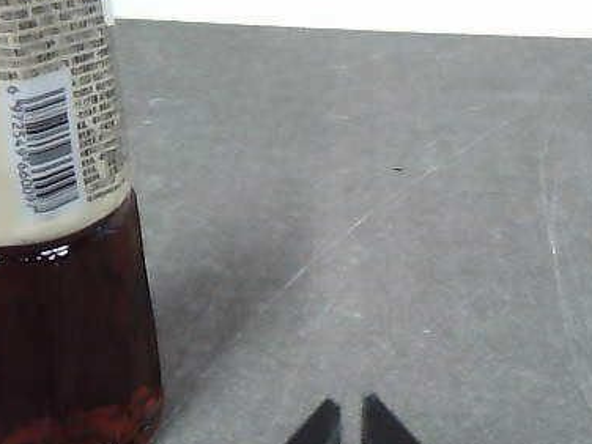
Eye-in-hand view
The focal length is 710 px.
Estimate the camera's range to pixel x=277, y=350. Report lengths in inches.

~11.9 in

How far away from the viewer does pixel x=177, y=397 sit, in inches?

~11.0 in

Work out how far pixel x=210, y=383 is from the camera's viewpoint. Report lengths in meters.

~0.287 m

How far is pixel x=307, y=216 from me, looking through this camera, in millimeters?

~397 mm

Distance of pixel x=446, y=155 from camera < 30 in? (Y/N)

Y

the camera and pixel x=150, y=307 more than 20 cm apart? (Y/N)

Y

